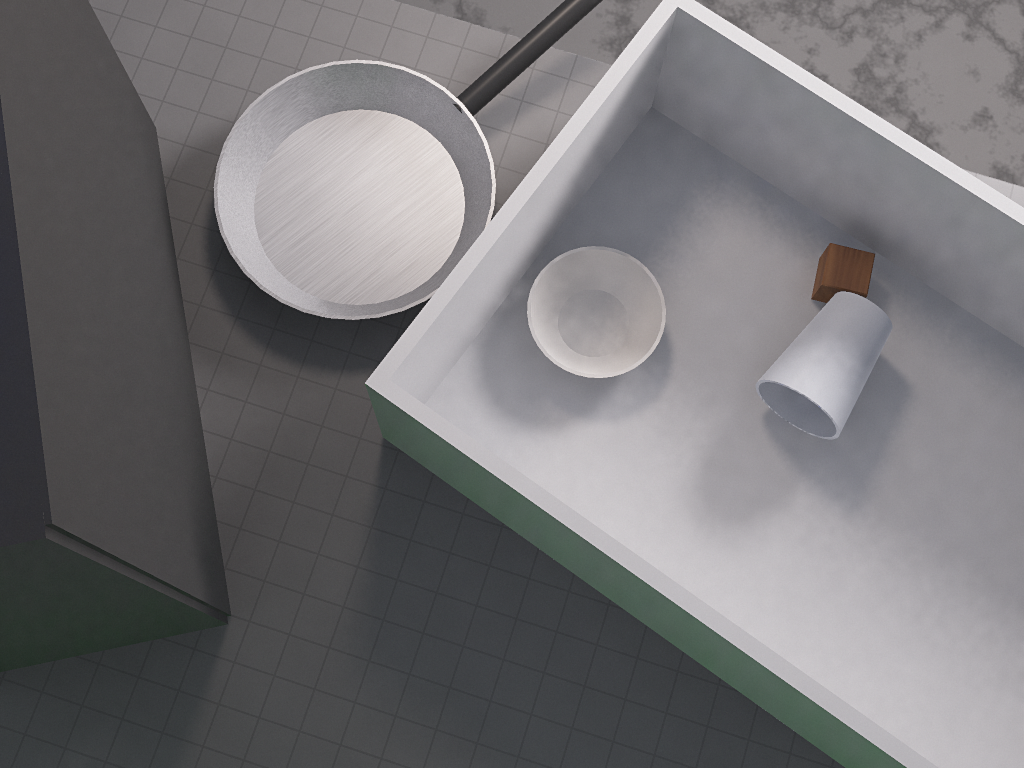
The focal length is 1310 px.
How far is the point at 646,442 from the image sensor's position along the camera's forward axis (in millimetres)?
1104

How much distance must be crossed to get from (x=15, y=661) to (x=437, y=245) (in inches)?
18.95

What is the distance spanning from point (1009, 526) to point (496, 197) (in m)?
0.520

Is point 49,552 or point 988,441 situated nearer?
point 49,552

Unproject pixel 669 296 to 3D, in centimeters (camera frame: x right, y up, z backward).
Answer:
(13.7, 7.6, -113.9)

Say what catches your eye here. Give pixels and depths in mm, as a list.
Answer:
- bowl [596,312]: 1130 mm
- block [842,272]: 1106 mm

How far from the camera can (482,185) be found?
3.717 feet

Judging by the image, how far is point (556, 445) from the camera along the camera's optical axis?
1102 mm

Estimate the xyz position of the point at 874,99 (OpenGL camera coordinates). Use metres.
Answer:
(0.550, 0.432, -1.987)

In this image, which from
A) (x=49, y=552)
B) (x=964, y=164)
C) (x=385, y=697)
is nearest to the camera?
(x=49, y=552)

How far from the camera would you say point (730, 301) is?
113.9 centimetres

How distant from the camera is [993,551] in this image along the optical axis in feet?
3.560

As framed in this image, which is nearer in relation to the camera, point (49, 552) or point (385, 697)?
point (49, 552)

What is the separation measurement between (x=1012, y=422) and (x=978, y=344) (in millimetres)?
73

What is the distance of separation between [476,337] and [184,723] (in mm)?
395

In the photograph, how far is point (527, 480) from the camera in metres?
0.924

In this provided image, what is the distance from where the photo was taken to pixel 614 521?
108.6 centimetres

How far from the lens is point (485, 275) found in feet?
3.317
